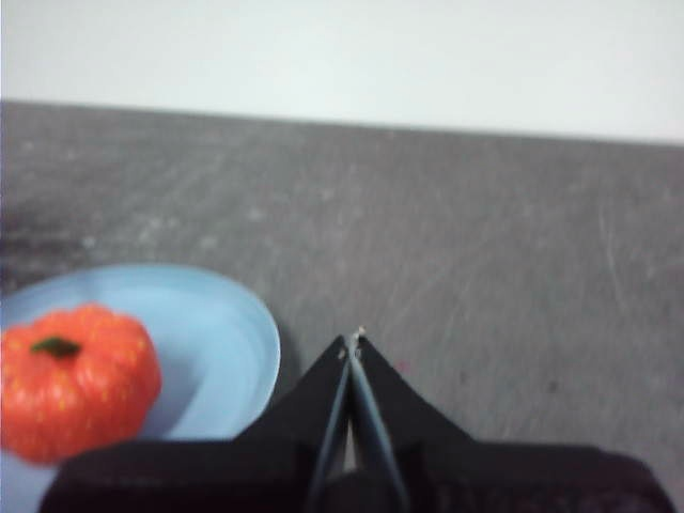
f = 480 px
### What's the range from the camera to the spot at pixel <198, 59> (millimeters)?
748

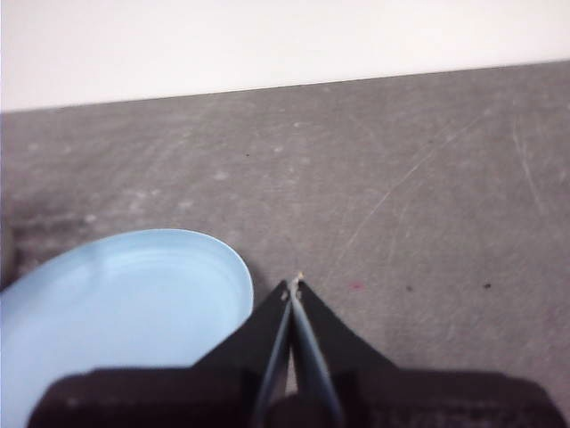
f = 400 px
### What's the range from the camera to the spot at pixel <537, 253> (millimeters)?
303

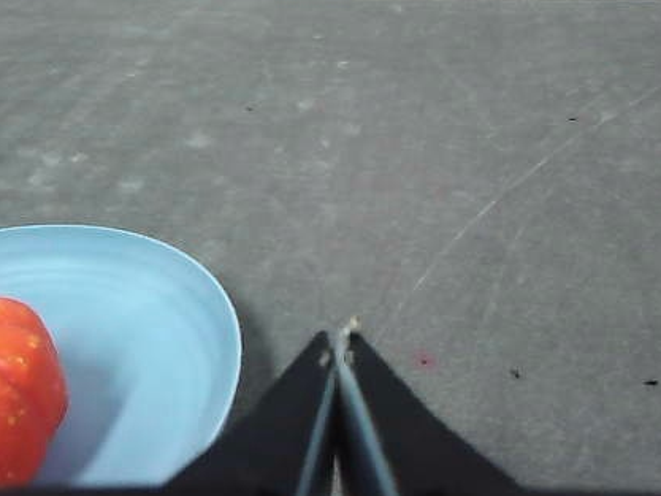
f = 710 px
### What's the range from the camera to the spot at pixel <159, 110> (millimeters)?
512

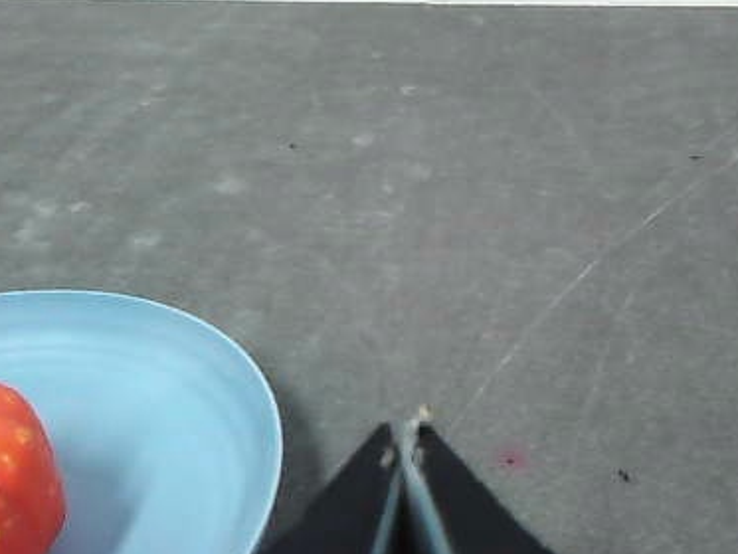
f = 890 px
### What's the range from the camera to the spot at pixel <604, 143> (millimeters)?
501

